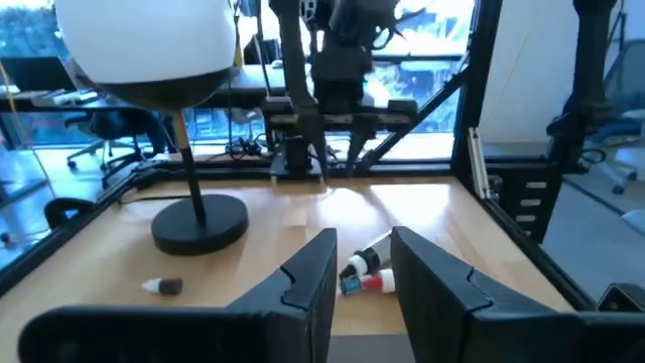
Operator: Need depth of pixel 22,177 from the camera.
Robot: From the lens, pixel 22,177 is about 117.4 inches away.
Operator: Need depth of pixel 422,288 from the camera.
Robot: From the lens, pixel 422,288 is about 3.0 inches away.
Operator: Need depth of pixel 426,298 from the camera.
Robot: From the lens, pixel 426,298 is about 2.9 inches away.
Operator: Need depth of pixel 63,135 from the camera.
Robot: From the lens, pixel 63,135 is about 133.8 inches away.
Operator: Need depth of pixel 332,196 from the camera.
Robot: From the lens, pixel 332,196 is about 26.6 inches away.
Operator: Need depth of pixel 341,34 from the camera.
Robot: From the lens, pixel 341,34 is about 14.7 inches away.
